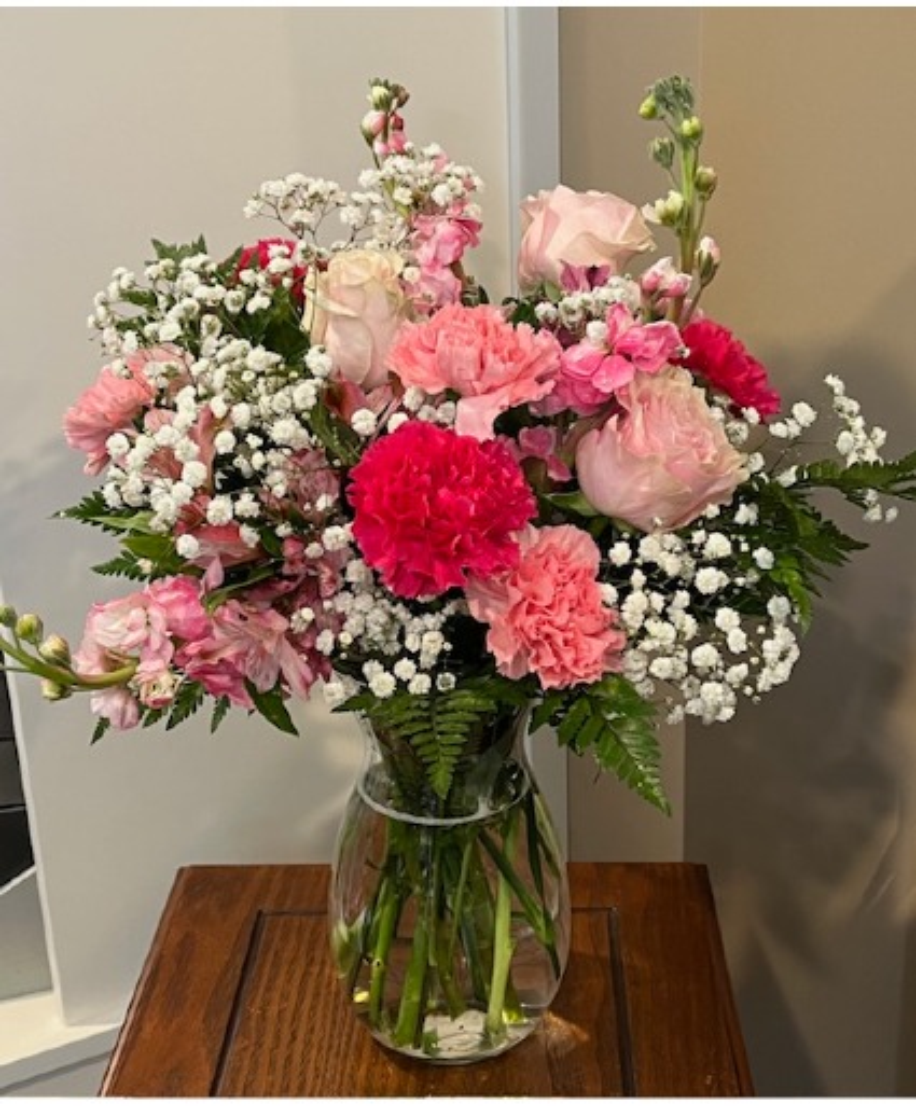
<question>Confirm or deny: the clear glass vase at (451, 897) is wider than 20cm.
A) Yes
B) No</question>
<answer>B) No</answer>
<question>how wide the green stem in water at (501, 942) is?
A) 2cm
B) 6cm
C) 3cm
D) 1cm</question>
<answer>D) 1cm</answer>
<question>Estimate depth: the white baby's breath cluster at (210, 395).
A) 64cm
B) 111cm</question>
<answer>B) 111cm</answer>
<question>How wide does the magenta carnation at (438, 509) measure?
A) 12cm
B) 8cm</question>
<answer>B) 8cm</answer>
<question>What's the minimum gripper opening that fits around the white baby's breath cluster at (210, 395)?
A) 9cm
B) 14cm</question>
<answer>B) 14cm</answer>
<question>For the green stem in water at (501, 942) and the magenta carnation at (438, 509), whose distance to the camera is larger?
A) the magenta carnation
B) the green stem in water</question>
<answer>B) the green stem in water</answer>
